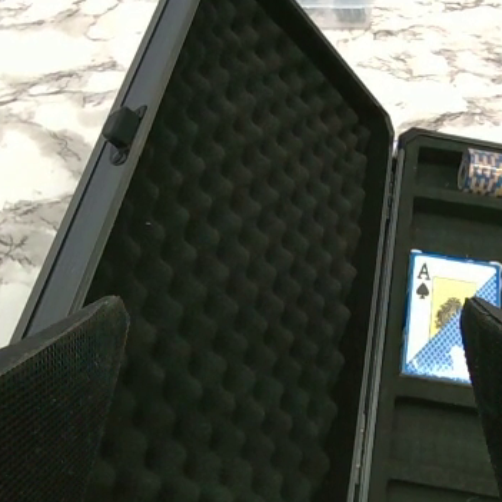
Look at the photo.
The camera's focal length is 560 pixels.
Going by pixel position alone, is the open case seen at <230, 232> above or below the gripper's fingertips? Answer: above
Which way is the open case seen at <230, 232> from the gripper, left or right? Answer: left
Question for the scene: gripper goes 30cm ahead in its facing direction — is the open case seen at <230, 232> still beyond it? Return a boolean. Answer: false
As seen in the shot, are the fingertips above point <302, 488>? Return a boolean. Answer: true
